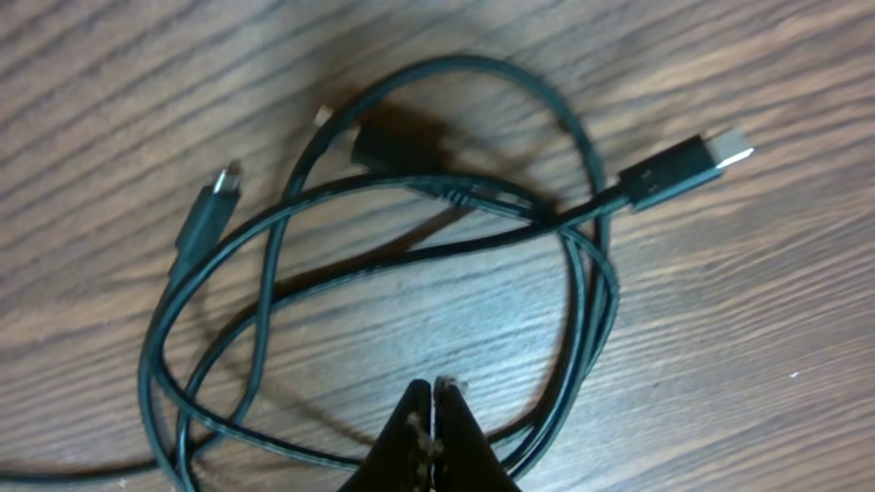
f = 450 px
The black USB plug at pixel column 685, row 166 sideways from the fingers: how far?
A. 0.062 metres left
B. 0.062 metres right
B
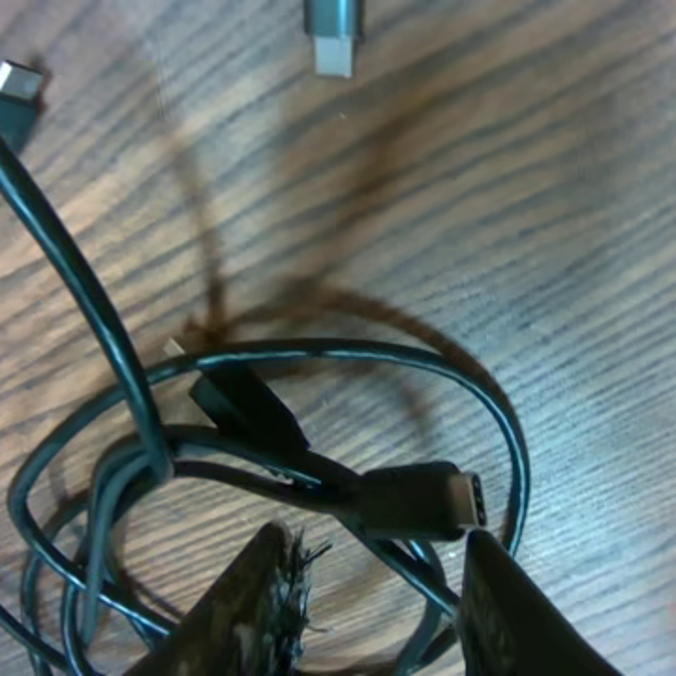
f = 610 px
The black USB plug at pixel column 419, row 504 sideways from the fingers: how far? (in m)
0.005 metres right
